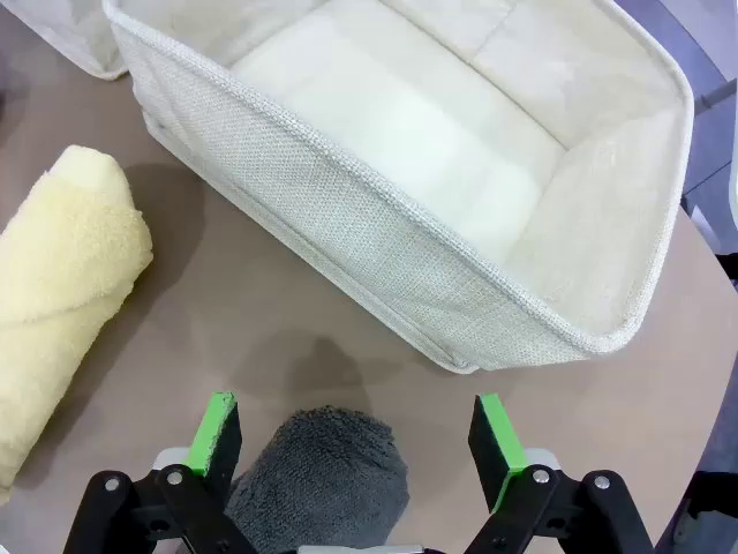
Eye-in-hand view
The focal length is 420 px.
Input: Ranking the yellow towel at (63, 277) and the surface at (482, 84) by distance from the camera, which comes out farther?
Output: surface at (482, 84)
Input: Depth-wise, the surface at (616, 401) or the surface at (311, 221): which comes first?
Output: surface at (311, 221)
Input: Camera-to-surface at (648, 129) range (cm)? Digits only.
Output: 20.3
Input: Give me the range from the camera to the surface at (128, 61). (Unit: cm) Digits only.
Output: 15.3
